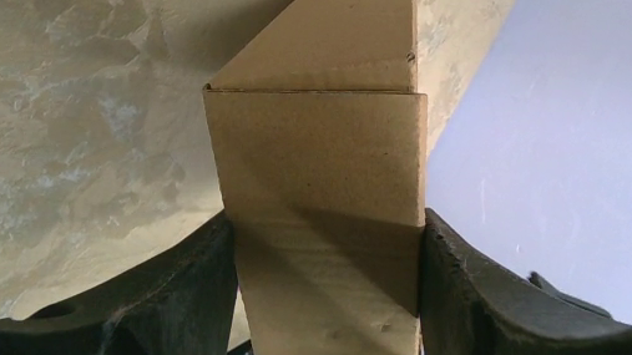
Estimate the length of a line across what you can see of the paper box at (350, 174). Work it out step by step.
Physical size ~ 5.1 cm
Edge pixels: (221, 187), (423, 168)
Size in pixels = sqrt((423 - 221)**2 + (187 - 168)**2) = 203 px
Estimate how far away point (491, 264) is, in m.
0.10
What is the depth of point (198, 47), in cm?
22.3
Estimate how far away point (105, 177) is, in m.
0.22
